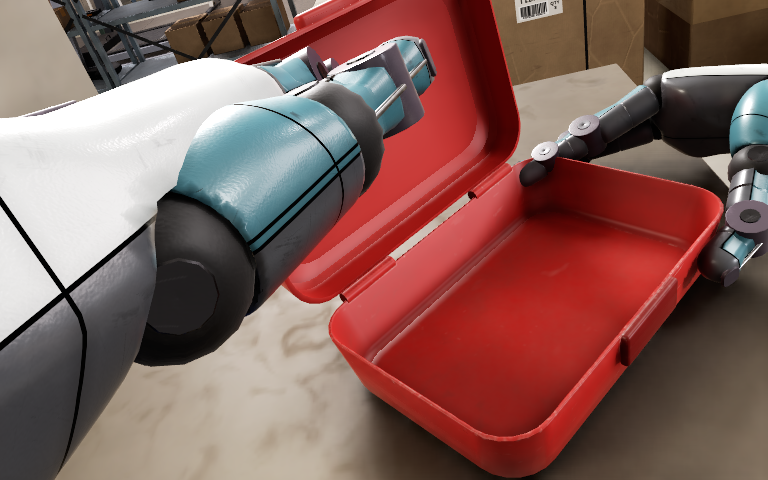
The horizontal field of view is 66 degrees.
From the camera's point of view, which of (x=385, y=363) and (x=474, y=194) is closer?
(x=385, y=363)

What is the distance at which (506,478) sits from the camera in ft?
0.898

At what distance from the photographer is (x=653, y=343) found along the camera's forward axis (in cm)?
31.6

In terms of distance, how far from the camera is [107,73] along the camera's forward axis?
350.2 centimetres

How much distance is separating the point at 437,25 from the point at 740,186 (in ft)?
0.677

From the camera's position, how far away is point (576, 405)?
0.857ft

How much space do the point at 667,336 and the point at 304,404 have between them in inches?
8.03

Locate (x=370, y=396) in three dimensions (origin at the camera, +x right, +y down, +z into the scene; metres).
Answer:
(-0.008, 0.088, 0.332)

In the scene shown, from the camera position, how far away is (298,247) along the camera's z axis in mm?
114

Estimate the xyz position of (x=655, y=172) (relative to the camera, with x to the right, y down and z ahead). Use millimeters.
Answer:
(203, -51, 441)

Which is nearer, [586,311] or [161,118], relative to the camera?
[161,118]

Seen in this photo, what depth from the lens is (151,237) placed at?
0.291ft

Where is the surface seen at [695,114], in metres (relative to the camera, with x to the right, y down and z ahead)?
(0.206, -0.083, 0.389)

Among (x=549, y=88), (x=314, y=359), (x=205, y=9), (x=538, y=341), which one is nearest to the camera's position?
(x=538, y=341)

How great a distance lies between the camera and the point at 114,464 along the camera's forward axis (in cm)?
33.7

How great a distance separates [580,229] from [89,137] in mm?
360

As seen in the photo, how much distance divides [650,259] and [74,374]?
1.154 feet

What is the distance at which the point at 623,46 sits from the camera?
8.779 feet

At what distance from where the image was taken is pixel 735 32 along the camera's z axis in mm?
2719

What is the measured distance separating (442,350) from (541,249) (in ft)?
0.346

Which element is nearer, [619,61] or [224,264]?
[224,264]

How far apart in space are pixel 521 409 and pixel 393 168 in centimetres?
17.0

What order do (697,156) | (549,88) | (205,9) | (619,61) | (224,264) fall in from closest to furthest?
1. (224,264)
2. (697,156)
3. (549,88)
4. (619,61)
5. (205,9)
